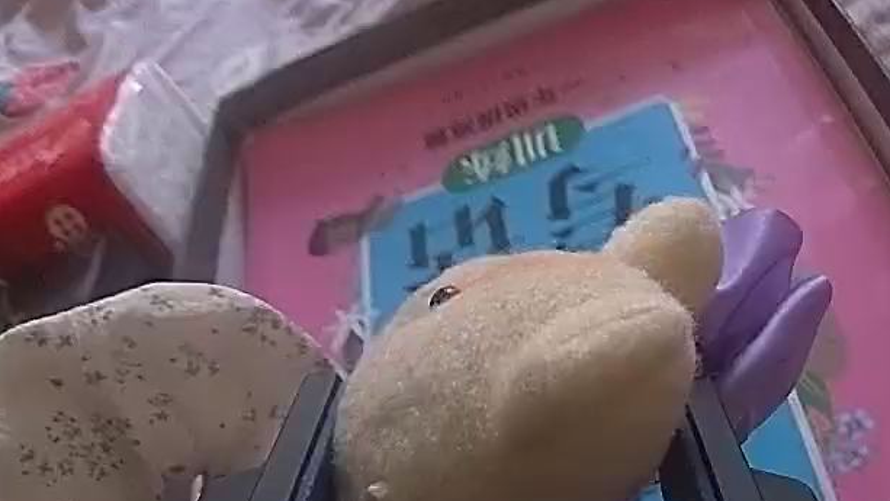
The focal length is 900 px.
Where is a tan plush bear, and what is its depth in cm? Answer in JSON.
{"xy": [513, 408], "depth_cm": 8.9}
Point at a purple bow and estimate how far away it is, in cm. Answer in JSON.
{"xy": [762, 324], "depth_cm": 14.0}
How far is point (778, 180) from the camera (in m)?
0.254
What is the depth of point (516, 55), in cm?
33.8
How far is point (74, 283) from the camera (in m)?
0.265
